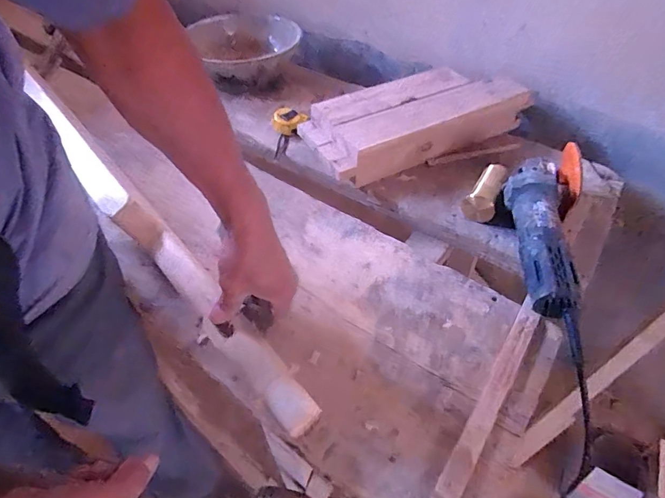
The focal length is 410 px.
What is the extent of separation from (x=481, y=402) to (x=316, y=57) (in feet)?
3.263

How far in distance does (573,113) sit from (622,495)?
795 millimetres

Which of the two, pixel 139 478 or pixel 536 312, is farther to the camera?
pixel 536 312

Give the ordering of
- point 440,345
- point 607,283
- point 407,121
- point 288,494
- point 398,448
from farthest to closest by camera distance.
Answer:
point 607,283 → point 407,121 → point 288,494 → point 440,345 → point 398,448

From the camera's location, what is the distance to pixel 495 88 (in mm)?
779

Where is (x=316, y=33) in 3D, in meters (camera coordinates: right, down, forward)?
(-0.043, -0.582, 1.084)

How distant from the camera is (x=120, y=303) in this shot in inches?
20.86

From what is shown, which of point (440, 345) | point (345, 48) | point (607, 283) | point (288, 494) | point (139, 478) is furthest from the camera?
point (345, 48)

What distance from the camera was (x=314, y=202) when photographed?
669mm

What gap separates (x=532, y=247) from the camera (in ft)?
1.764

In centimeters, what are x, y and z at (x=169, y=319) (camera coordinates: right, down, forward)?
(-21.0, 9.0, 52.7)

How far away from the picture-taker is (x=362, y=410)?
0.446 meters

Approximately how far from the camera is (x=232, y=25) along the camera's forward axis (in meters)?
1.032

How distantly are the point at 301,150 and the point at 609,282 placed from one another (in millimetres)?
749

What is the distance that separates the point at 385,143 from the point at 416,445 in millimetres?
423

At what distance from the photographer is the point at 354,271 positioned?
57.2 centimetres

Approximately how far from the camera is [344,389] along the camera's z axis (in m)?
0.461

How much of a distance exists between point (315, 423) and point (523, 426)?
0.215 metres

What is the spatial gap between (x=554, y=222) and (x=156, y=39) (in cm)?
51.4

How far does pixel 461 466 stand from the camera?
0.412 meters

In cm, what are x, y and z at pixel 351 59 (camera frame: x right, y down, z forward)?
(5.0, -50.0, 106.6)

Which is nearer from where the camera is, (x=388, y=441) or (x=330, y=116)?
(x=388, y=441)

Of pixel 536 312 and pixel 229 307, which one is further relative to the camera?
pixel 536 312
